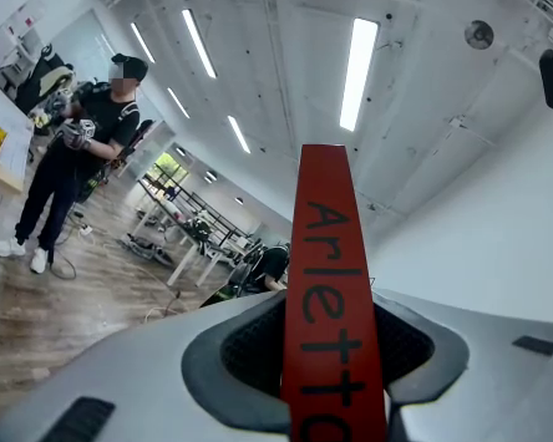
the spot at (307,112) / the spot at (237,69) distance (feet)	5.7
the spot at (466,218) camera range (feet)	3.9
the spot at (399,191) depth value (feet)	8.7
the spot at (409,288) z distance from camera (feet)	5.9
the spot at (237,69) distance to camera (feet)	10.2
